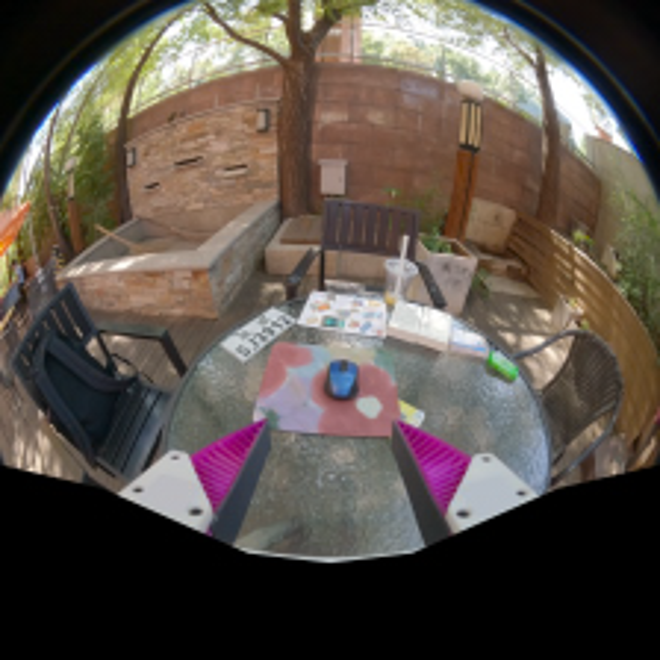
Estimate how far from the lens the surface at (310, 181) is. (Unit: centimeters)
290.8 cm
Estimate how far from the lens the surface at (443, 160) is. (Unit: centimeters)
254.8 cm
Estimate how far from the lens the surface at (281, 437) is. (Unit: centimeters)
39.0 cm
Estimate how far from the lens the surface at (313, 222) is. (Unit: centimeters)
273.4 cm
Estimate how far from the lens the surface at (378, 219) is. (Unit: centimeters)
116.0 cm
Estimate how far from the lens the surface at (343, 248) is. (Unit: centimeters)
125.9 cm
